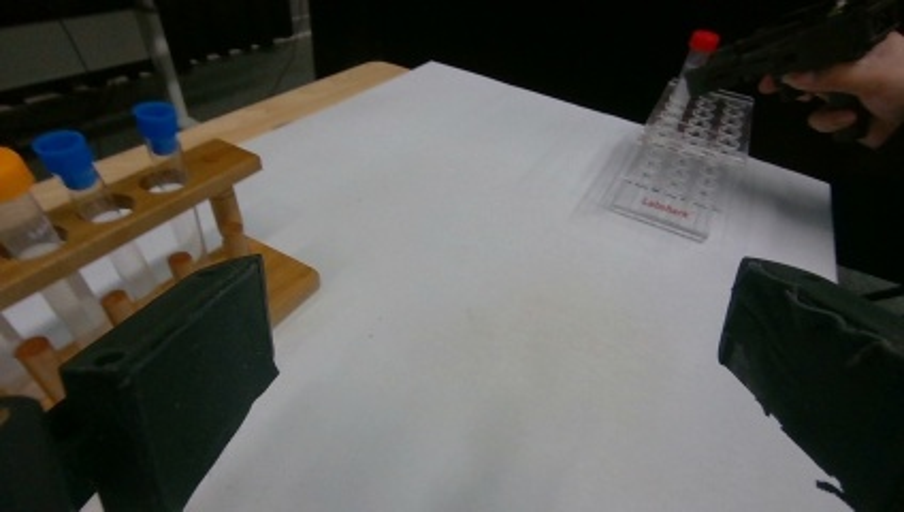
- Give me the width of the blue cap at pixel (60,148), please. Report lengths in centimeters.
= 1.7
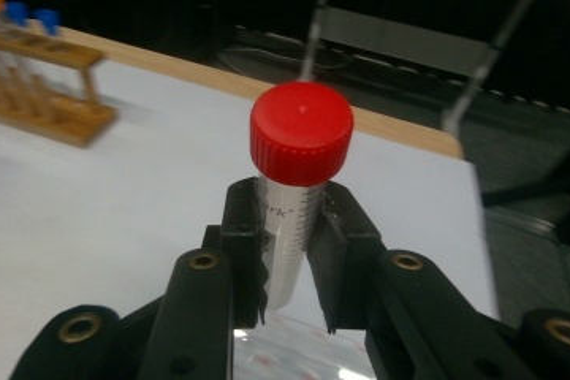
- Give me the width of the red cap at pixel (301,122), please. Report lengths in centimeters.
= 1.7
